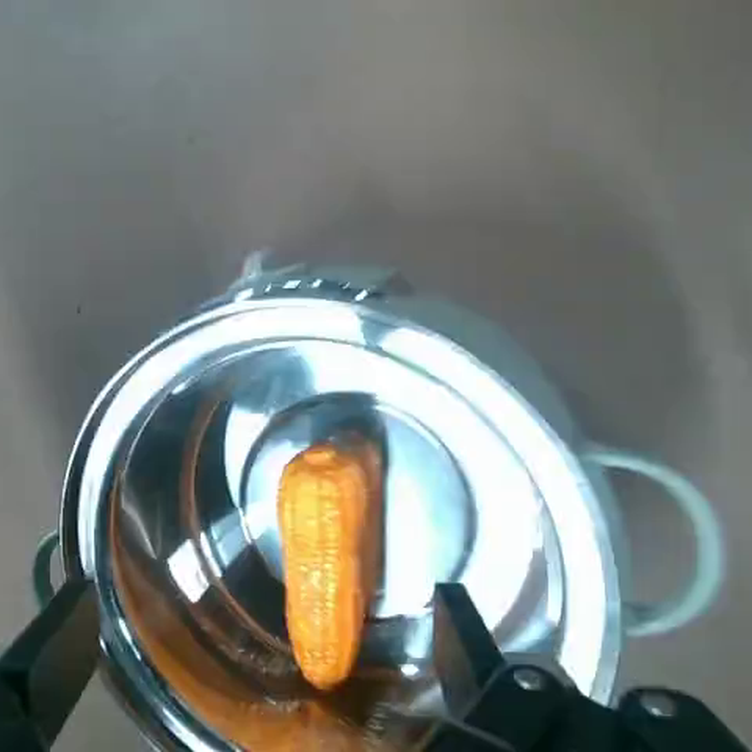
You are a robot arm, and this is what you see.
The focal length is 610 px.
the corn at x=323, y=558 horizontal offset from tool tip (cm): 2 to the right
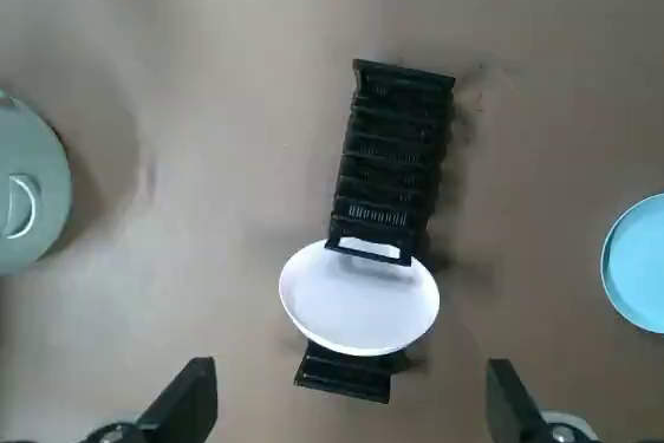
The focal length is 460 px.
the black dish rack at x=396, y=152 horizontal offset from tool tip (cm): 3 to the right
